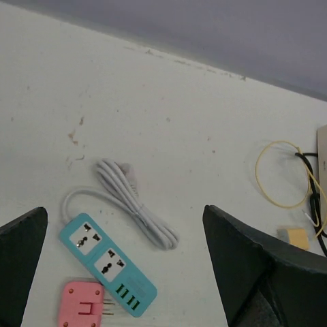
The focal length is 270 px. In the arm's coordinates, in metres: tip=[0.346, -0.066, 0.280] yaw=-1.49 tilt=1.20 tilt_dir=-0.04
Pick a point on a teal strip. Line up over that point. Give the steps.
Teal strip: at (102, 253)
Spot straight below the gripper: (81, 239)
Error right in the image: about 0.030 m
Error up in the image: about -0.017 m
Image right, in the arm's axes = (cos(yaw), sin(yaw)) = (cos(-1.49), sin(-1.49)) = (0.081, -0.997)
Image up, in the arm's axes = (-sin(yaw), cos(yaw)) = (0.997, 0.081)
Move = error right * image right + error up * image up = 0.030 * (0.081, -0.997) + (-0.017) * (0.997, 0.081) = (-0.015, -0.031) m
Target = tip + move = (0.346, -0.066) + (-0.015, -0.031) = (0.331, -0.097) m
Length of the move = sqrt((-0.015)^2 + (-0.031)^2) = 0.034 m
Lined up already (within 0.02 m)? 0.034 >= 0.02, so no
